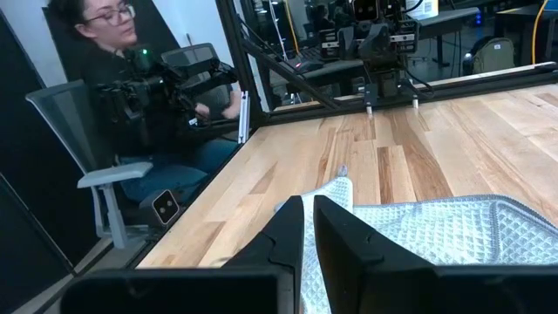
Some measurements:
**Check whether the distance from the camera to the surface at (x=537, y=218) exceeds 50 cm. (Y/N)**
N.

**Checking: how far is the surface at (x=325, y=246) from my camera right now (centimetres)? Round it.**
9

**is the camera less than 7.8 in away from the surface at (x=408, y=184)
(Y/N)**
N.

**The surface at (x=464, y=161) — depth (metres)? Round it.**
0.40

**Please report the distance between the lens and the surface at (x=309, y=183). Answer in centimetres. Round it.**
45

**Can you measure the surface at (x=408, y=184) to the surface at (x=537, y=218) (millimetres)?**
151

